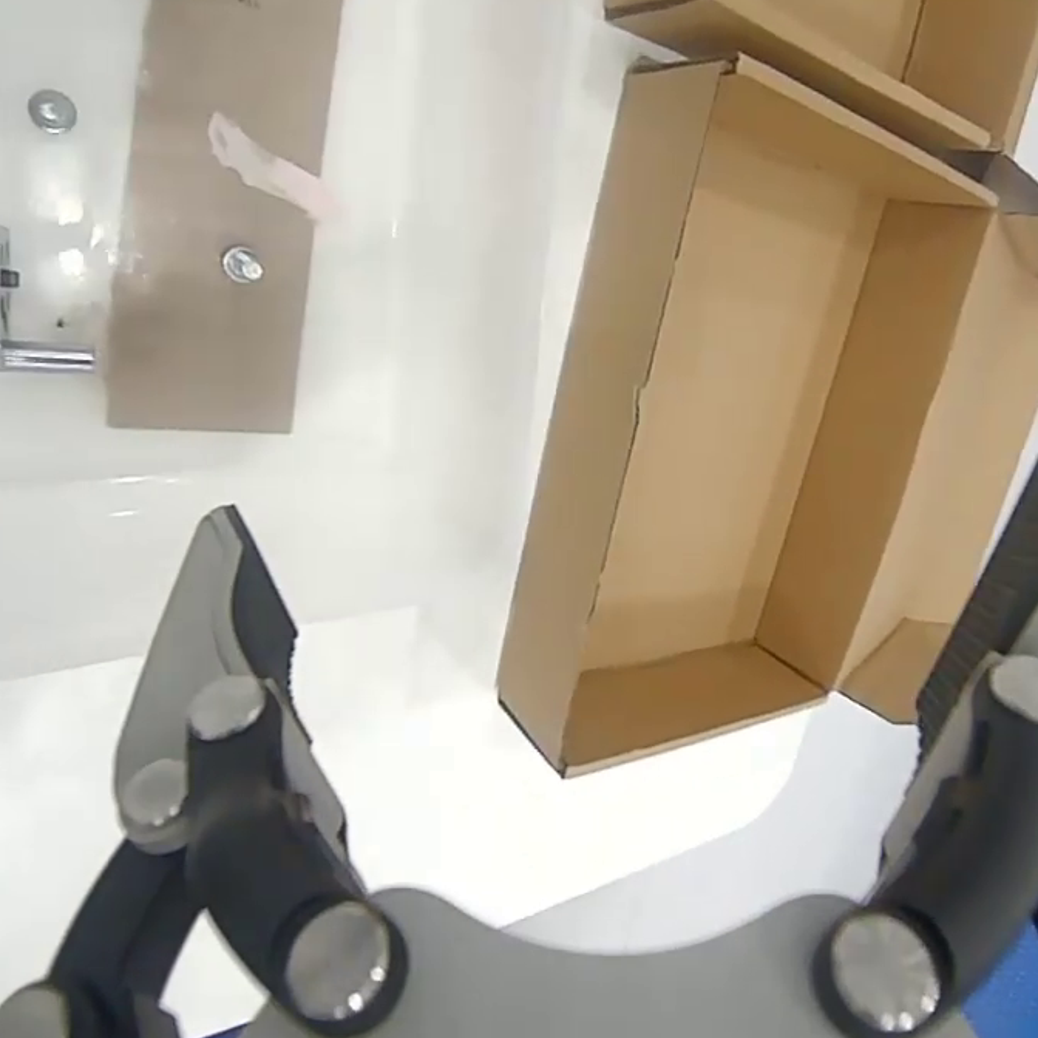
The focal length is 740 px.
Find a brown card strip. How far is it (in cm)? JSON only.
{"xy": [238, 59], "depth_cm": 24.1}
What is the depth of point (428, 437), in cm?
33.1
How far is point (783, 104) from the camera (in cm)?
30.5
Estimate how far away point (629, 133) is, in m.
0.304
